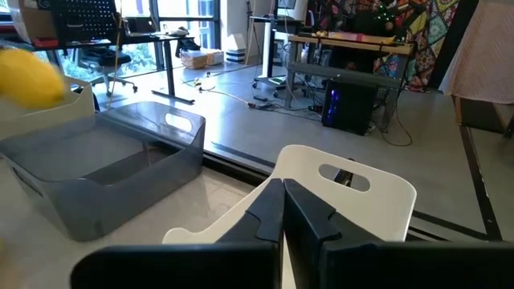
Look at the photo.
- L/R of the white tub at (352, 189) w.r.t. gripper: right
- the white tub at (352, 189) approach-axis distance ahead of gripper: 15cm
